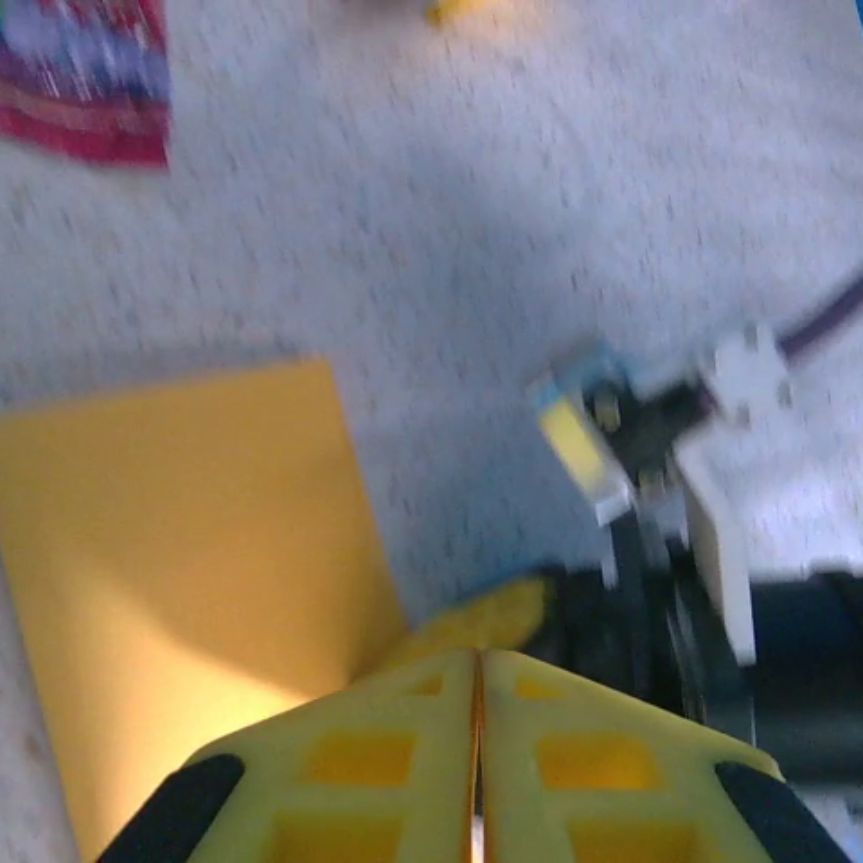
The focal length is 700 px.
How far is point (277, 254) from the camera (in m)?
0.217
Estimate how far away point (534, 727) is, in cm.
7.0
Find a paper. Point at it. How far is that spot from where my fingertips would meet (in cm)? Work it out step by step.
Where the fingertips would meet: pixel (478, 687), depth ≈ 9.3 cm
Paper: pixel (164, 540), depth ≈ 18.1 cm
Forward = object depth − fingertip depth = 18.1 − 9.3 = 8.8 cm
Right of the fingertips ≈ -8.0 cm
Down from the fingertips ≈ -0.6 cm
Total distance = √(forward² + right² + down²) = √(8.8² + (-8.0)² + (-0.6)²) = 11.9 cm
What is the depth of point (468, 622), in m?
0.206
